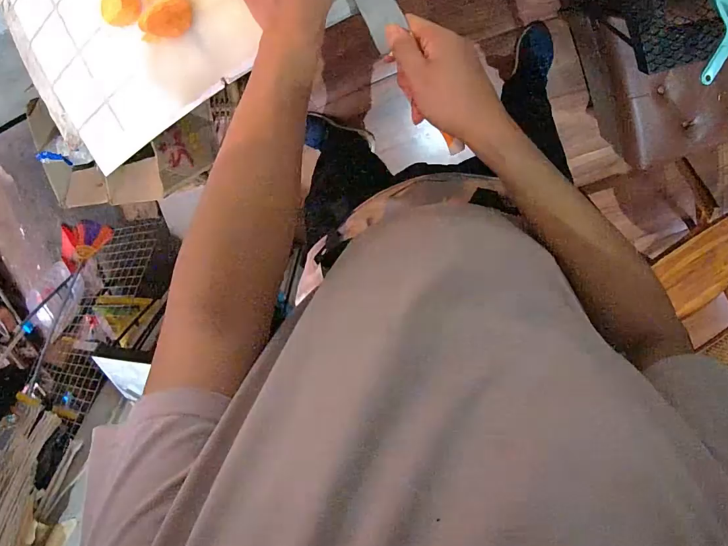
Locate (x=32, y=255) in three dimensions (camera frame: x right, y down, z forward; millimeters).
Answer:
(-2156, -86, 1978)

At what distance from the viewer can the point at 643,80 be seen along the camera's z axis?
0.689 m

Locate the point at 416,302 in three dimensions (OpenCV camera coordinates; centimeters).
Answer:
(3.3, 1.9, 25.1)

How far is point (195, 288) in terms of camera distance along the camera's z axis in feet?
0.892

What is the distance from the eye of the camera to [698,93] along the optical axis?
641mm

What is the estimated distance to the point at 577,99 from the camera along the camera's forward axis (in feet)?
3.422

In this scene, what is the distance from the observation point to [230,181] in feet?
0.954

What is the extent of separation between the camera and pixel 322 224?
63.1 cm

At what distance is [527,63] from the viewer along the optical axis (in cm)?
101.9

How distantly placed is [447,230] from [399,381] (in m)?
0.144

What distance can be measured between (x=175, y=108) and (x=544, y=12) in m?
1.078

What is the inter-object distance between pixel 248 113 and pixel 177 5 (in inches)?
6.58

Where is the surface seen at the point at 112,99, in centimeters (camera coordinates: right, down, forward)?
(-31.4, -21.3, 39.9)

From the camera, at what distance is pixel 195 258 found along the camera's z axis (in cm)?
27.8

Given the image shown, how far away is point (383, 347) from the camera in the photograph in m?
0.228
